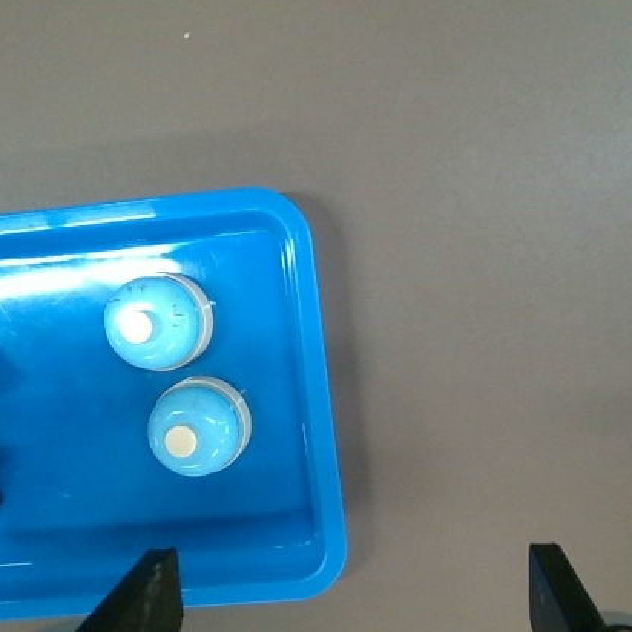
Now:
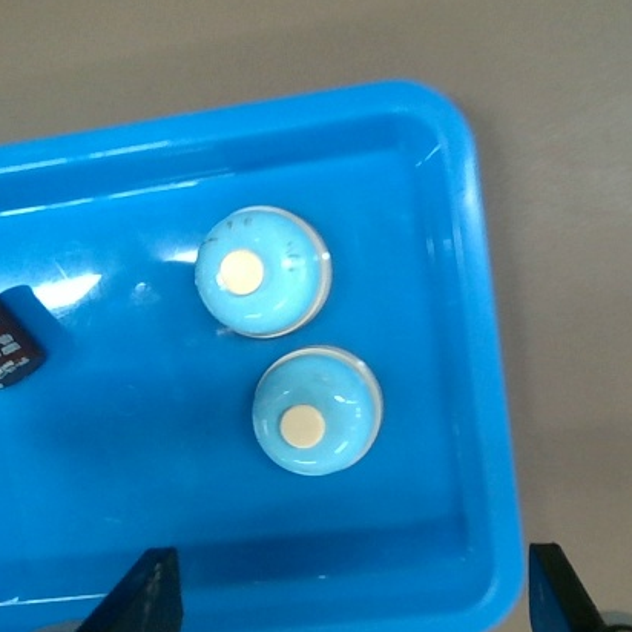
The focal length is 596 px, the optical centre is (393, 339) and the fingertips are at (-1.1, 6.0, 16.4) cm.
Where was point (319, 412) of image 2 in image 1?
[193, 431]
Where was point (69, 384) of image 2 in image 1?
[8, 398]
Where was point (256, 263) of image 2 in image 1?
[148, 321]
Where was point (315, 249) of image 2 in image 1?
[198, 304]
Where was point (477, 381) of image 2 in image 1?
[312, 410]
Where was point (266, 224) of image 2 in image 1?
[156, 291]
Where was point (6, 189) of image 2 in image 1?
out of view
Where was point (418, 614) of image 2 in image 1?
[268, 580]
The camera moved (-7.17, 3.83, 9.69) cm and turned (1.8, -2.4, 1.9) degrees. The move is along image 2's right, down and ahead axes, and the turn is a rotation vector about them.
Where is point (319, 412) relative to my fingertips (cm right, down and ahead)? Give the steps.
Match in image 1: (193, 431)
Lens distortion: small
With the camera's turn undone = (193, 431) rotated by (-1.8, 2.4, -1.9) degrees = (223, 455)
Parallax in x = 223 - 319 = -96 px
Pixels from centre = 223 - 393 = -170 px
Depth = (focal length × move right - pixels from centre × move ahead) / parallax = (596 × (-7.17) - (-170) × 9.69) / (-96) = (-4273.32 - (-1647.3)) / (-96) = -2626.02 / (-96) = 27.4 cm
Right of the camera = (x - centre x) × depth / focal length = (319 - 393) × 27.4 / 596 = -3.4 cm
Down from the camera = (y - centre y) × depth / focal length = (412 - 339) × 27.4 / 596 = 3.4 cm
Offset = (right, down, depth) - fingertips = (-3.4, 3.4, 27.4) - (-1.1, 6.0, 16.4) = (-2.3, -2.6, 11.0) cm
Between the fingers? no
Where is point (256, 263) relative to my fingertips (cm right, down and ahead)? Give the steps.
Match in image 1: (148, 321)
Lens distortion: small
With the camera's turn undone = (148, 321) rotated by (-1.8, 2.4, -1.9) degrees = (177, 347)
Parallax in y = 347 - 263 = 84 px
Pixels from centre = 347 - 339 = 8 px
Depth = (focal length × move down - pixels from centre × move ahead) / parallax = (596 × 3.83 - 8 × 9.69) / 84 = (2282.68 - 77.52) / 84 = 2205.16 / 84 = 26.3 cm
Right of the camera = (x - centre x) × depth / focal length = (256 - 393) × 26.3 / 596 = -6.0 cm
Down from the camera = (y - centre y) × depth / focal length = (263 - 339) × 26.3 / 596 = -3.4 cm
Offset = (right, down, depth) - fingertips = (-6.0, -3.4, 26.3) - (-1.1, 6.0, 16.4) = (-4.9, -9.4, 9.9) cm
Between the fingers? no
